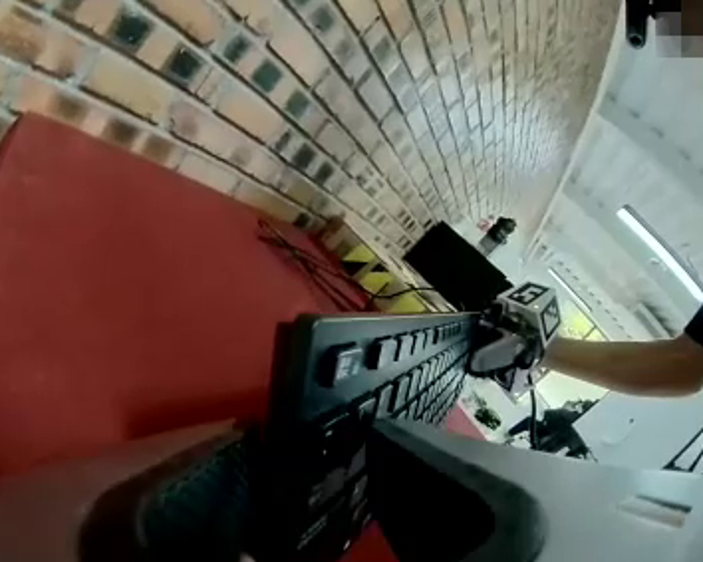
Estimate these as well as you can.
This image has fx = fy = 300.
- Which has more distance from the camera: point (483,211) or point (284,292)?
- Point (483,211).
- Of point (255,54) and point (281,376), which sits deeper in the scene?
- That's point (255,54).
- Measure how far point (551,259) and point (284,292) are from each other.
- Around 656.9 cm.
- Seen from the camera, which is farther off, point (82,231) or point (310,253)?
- The more distant is point (310,253).
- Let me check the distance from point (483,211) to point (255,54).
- Roughly 156.0 cm in a straight line.
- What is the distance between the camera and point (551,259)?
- It's about 551.3 cm away.
